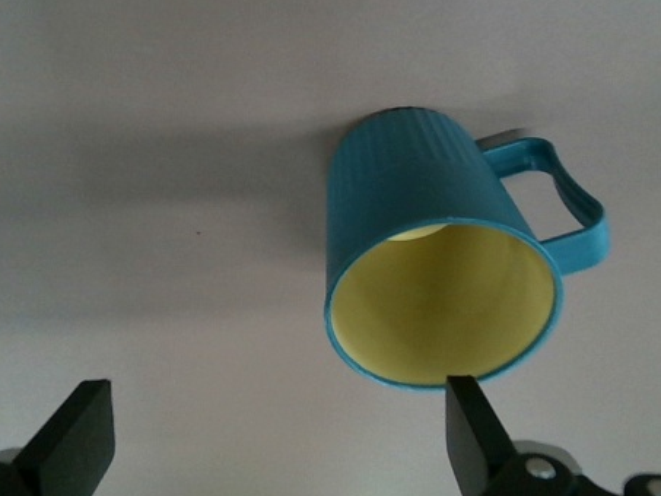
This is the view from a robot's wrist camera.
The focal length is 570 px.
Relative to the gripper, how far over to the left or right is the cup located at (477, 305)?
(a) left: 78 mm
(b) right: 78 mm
(b) right: 78 mm
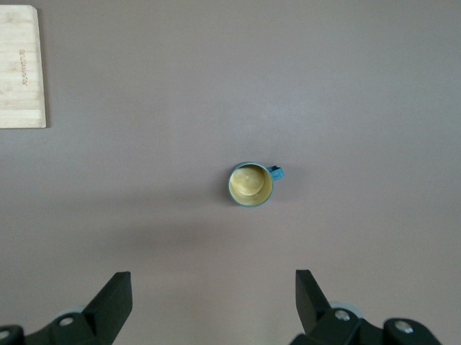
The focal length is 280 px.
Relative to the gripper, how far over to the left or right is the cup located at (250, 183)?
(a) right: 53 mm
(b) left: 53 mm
(a) right: 53 mm
